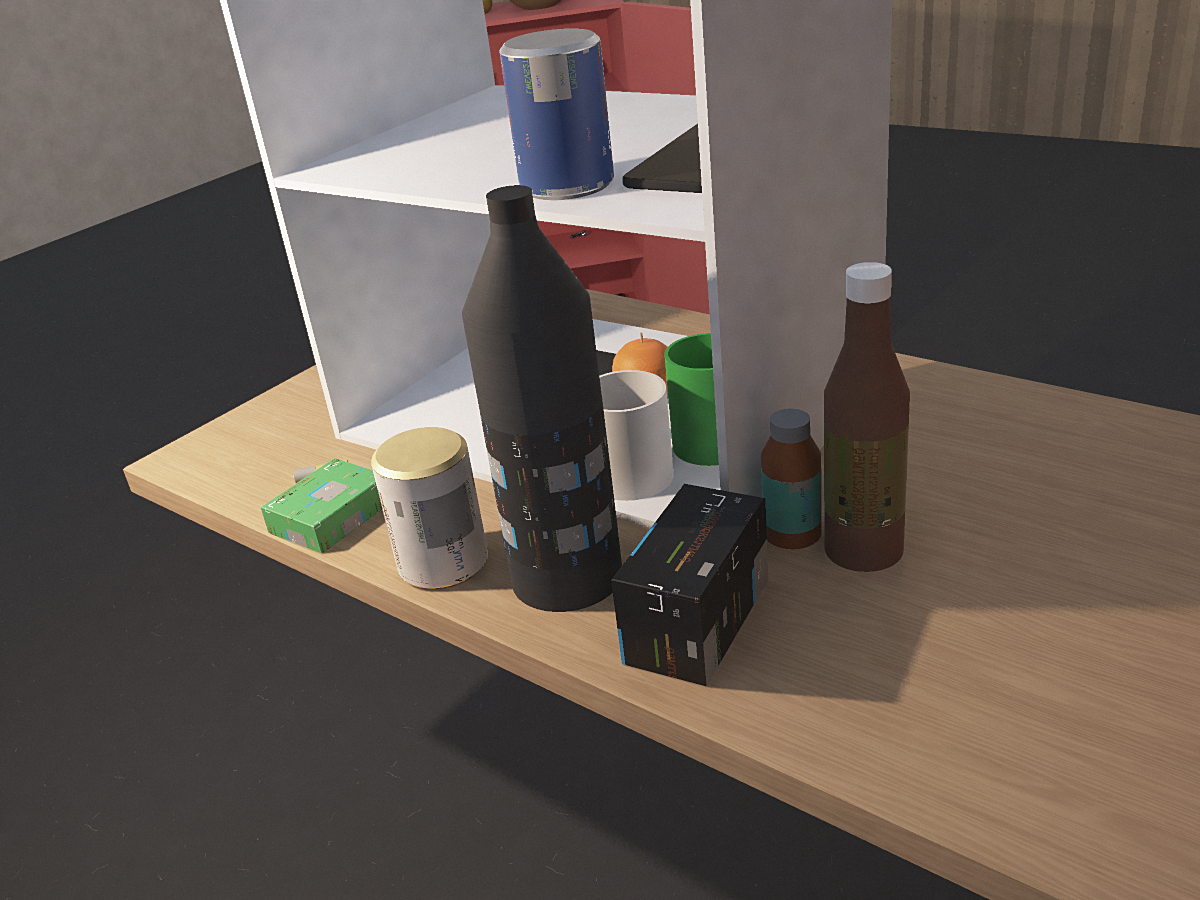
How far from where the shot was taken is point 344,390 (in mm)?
1104

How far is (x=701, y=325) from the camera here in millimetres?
1252

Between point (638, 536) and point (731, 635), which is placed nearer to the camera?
point (731, 635)

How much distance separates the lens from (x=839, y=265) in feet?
3.121

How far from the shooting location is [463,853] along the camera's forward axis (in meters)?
1.424

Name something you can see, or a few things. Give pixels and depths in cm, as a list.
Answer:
- bottle [791, 481]: 85.1 cm

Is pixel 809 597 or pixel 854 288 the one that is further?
pixel 809 597

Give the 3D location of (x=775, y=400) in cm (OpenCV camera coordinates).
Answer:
(14.0, -4.0, 89.8)

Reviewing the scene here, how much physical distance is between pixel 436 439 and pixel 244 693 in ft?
3.381

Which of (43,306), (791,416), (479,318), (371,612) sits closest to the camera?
(479,318)

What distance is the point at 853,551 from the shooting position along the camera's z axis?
84.3 cm

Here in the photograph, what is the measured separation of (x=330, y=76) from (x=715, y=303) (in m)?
0.458

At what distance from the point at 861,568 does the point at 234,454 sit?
0.623 m

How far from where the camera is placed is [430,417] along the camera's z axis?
1.119 meters

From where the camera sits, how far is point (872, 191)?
3.212ft

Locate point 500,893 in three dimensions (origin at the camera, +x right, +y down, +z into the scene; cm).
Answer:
(-12.1, 53.9, 136.7)

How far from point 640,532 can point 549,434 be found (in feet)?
0.616

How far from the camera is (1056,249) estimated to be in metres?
2.843
